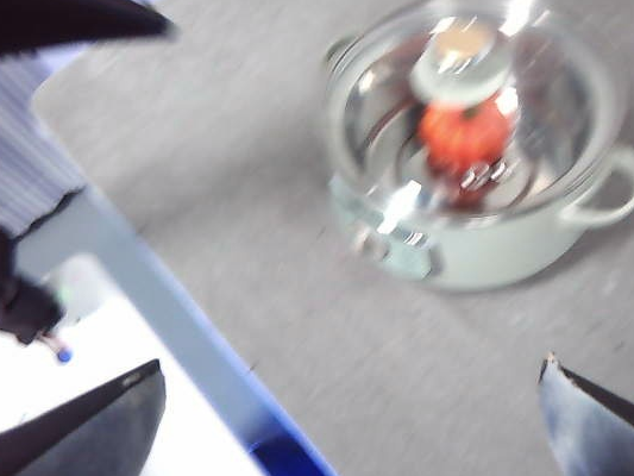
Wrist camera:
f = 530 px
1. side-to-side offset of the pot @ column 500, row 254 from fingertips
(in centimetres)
Probably 11.6 centimetres right.
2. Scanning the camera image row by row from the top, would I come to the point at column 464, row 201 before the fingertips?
Yes.
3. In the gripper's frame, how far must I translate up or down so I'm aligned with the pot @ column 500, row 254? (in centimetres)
The gripper should go 7.0 centimetres down.
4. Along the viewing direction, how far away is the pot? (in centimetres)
Roughly 42.5 centimetres from the viewpoint.
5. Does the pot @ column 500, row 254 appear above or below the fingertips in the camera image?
In the camera image, the pot @ column 500, row 254 is above the fingertips.
